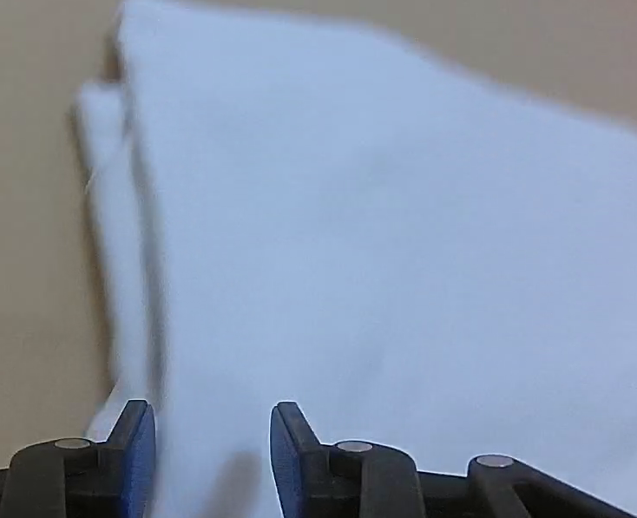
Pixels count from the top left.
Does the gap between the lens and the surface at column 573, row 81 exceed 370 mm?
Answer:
yep
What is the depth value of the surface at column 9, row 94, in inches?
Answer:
approximately 10 in
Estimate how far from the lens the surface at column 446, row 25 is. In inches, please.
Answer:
approximately 17 in
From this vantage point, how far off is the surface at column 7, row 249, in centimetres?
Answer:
approximately 22 cm
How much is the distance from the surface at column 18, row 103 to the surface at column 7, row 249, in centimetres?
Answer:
approximately 7 cm
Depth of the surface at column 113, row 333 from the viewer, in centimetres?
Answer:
approximately 22 cm
